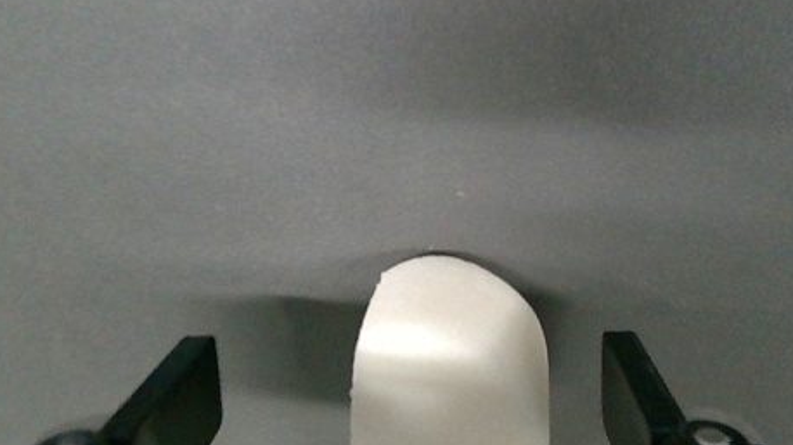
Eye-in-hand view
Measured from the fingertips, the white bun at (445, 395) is 3.1 cm away.
